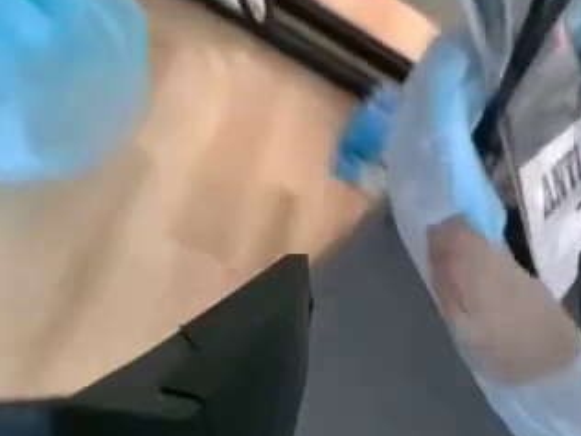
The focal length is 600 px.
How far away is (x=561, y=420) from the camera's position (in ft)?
0.446

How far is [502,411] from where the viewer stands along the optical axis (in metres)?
0.140

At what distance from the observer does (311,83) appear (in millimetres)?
553

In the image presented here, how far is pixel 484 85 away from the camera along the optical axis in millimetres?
161

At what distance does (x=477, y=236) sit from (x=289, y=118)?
39.4 centimetres

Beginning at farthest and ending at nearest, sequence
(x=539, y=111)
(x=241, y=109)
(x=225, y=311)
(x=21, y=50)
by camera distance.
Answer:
1. (x=241, y=109)
2. (x=21, y=50)
3. (x=539, y=111)
4. (x=225, y=311)

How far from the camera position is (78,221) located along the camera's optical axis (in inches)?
15.94

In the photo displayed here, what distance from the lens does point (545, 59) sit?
0.625ft

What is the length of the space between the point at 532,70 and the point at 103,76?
0.938 ft

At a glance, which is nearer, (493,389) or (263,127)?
(493,389)

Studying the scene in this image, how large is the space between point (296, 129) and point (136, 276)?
0.630 feet

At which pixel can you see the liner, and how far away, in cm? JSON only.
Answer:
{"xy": [442, 133], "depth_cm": 14.8}

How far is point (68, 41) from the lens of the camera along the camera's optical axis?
37.3 cm

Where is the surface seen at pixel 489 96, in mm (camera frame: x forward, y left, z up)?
(161, -57, 35)

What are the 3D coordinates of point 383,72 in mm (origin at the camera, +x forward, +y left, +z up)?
(587, -94, 147)

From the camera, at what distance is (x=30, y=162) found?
0.367 m

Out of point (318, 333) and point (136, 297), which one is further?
point (136, 297)

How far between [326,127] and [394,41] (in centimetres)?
16.8
